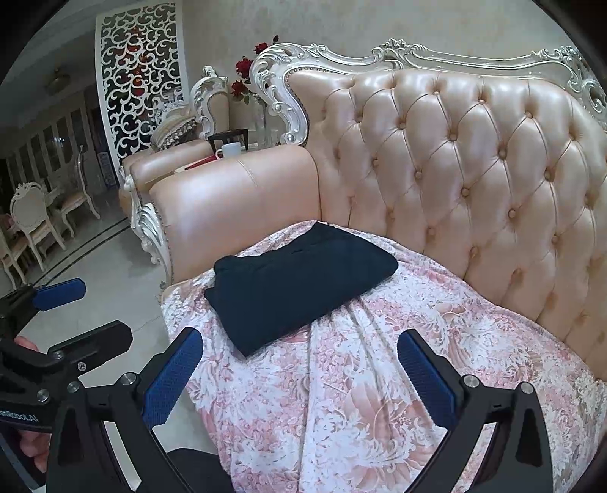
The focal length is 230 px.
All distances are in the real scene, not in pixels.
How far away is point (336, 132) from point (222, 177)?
0.321 metres

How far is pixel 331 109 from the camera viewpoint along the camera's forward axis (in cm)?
53.3

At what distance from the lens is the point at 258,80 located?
53.7 cm

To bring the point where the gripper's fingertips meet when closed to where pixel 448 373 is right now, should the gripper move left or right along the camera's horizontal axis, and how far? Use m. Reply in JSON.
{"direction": "right", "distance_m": 0.055}

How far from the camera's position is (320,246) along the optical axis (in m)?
0.452

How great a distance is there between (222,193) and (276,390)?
1.305ft

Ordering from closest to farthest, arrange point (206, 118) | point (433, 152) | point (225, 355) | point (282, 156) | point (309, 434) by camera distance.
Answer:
point (309, 434) → point (225, 355) → point (433, 152) → point (282, 156) → point (206, 118)

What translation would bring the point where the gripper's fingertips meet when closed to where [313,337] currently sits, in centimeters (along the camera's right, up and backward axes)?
(1.7, -8.1, -21.2)

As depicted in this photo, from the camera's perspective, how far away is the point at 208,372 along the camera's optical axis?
290 mm

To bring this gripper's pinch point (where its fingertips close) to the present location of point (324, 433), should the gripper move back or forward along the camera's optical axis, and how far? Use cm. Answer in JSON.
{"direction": "forward", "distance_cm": 9.9}

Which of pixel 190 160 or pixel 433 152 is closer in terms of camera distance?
pixel 433 152

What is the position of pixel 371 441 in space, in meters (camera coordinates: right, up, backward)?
(0.086, -0.223, -0.214)

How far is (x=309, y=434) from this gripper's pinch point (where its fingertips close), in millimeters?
201

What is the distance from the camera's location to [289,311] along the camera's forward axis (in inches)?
13.73

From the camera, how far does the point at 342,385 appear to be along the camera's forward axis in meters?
0.270

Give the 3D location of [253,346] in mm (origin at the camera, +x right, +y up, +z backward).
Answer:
(-68, -122, -314)

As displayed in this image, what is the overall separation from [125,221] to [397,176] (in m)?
2.131

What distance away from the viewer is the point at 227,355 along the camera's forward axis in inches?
12.34

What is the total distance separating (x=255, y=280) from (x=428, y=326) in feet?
0.996

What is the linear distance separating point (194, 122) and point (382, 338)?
4.683ft

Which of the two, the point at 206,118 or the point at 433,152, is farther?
the point at 206,118

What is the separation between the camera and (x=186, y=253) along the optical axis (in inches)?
17.98

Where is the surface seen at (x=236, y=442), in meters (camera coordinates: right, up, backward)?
(-0.082, -0.230, -0.221)

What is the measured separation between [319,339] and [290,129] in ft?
1.933

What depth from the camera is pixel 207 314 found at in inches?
14.32

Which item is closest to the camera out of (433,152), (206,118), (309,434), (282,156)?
(309,434)

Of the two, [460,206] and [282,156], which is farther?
[282,156]
